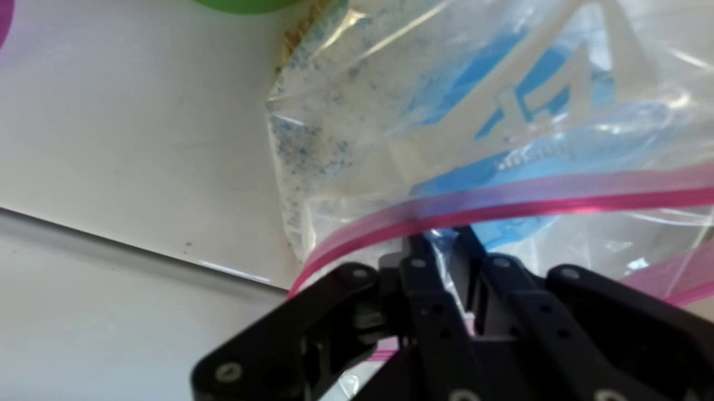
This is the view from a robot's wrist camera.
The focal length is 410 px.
- Q: distance between pixel x=531, y=112 and pixel x=236, y=249?
a. 31.8cm
b. 14.9cm
- b. 14.9cm
- Need the camera-distance difference: pixel x=531, y=112 minus pixel x=50, y=227.
a. 3.4cm
b. 5.4cm
- a. 3.4cm
- Is pixel x=469, y=120 in excess of 40cm from the lens?
a. Yes
b. No
- b. No
- Would you say pixel x=76, y=139 is behind pixel x=183, y=252, depth-wise, from the camera's view?
a. Yes
b. No
- b. No
- Estimate the true distance between pixel x=420, y=60 and pixel x=50, y=227.
a. 16.2cm
b. 8.3cm
c. 4.3cm
- a. 16.2cm
- In this picture, how far from the camera is pixel x=236, y=249?
a. 8.8cm
b. 18.3cm
c. 12.7cm
d. 6.1cm
- b. 18.3cm
- Depth estimate for pixel x=420, y=60, please.
a. 17.5cm
b. 11.8cm
c. 38.4cm
d. 25.9cm
- a. 17.5cm
